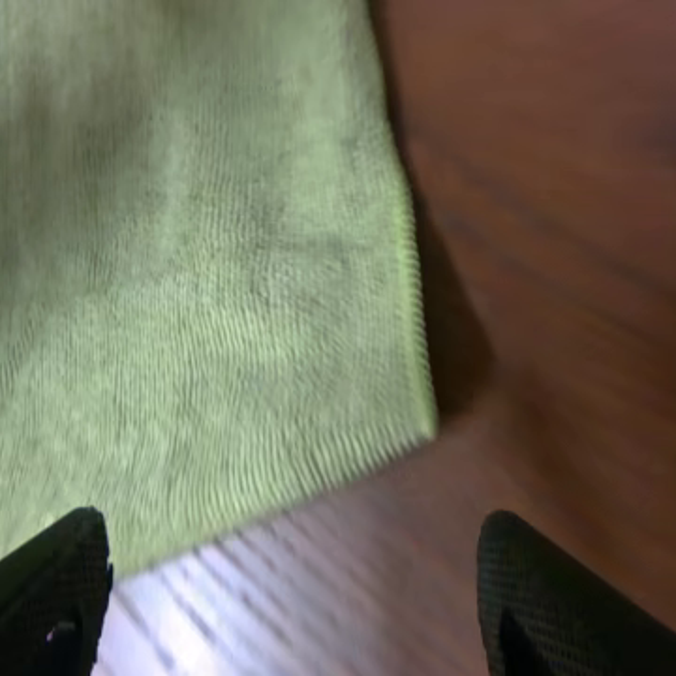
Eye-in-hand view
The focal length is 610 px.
left/right distance from the fingertips to the cloth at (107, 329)
Answer in centimeters.
Answer: Left by 6.0 cm
Depth reading at the cloth? Answer in centimeters.
Answer: Approx. 20.2 cm
